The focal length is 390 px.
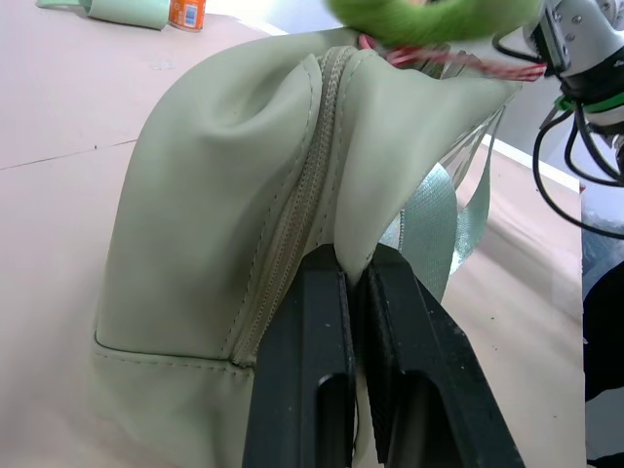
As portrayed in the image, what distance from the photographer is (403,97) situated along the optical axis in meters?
0.093

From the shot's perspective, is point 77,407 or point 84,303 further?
point 84,303

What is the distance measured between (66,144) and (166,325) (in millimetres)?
240

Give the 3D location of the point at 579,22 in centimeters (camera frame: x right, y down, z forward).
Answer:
(18.4, -15.0, 26.8)

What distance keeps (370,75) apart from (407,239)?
4.8 cm

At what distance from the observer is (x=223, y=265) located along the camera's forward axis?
3.85 inches

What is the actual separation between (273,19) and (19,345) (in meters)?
0.959

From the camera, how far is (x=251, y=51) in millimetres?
100

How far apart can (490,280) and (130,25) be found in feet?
1.892

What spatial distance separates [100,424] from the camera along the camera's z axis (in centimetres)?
13.5

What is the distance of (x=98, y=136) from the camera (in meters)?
0.291

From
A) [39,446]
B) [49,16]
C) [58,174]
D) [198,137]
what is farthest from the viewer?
[49,16]

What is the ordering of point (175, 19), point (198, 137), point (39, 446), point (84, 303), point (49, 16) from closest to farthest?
point (198, 137)
point (39, 446)
point (84, 303)
point (49, 16)
point (175, 19)

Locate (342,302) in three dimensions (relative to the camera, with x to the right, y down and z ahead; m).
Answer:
(0.004, 0.012, 0.067)

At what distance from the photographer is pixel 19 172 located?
23.3 cm

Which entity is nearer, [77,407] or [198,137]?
[198,137]

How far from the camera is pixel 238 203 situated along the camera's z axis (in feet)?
0.309

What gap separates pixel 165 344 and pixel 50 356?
0.087m

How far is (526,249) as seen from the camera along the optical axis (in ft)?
1.295

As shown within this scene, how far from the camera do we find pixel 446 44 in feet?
0.373

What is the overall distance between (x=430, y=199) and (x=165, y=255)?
0.079m

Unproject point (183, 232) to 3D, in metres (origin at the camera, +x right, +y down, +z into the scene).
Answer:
(-0.033, -0.001, 0.093)
